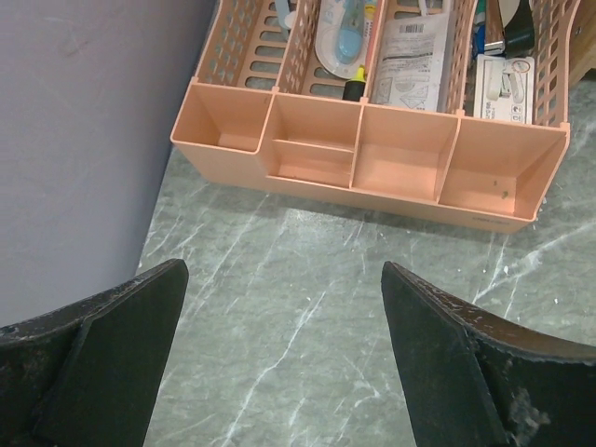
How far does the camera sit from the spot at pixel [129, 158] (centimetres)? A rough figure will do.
38

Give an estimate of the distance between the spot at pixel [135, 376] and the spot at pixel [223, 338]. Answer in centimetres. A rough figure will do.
25

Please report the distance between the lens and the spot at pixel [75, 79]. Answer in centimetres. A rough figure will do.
30

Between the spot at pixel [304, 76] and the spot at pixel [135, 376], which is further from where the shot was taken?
spot at pixel [304, 76]

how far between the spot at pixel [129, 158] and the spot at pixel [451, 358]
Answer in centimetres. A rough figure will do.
38

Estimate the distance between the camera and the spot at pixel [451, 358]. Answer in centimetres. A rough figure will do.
7

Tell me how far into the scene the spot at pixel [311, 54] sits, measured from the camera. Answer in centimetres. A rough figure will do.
43

